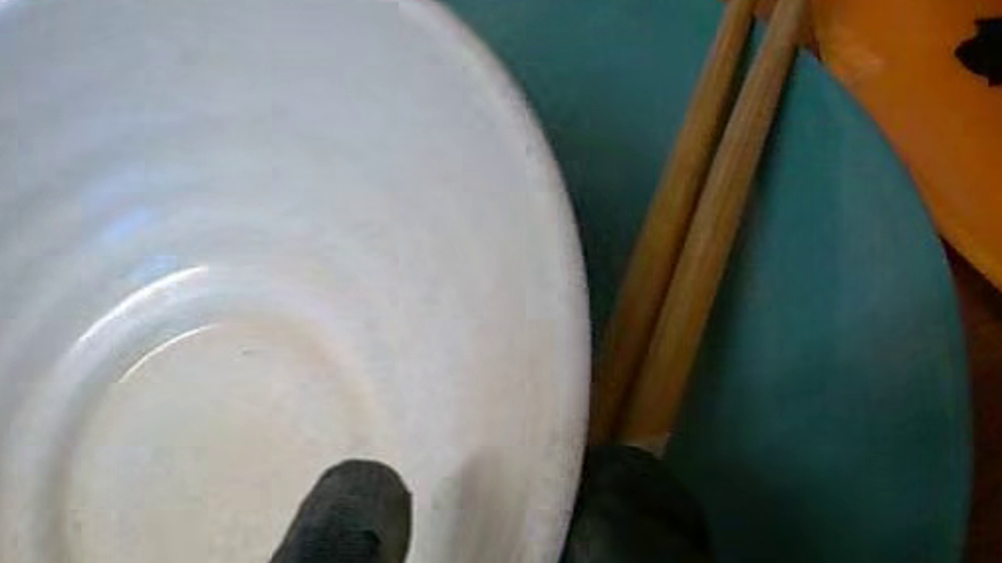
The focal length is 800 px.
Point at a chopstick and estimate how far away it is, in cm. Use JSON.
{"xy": [643, 409], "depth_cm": 11.7}
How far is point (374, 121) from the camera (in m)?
0.127
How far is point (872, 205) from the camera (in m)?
0.121
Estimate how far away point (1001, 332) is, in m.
0.123
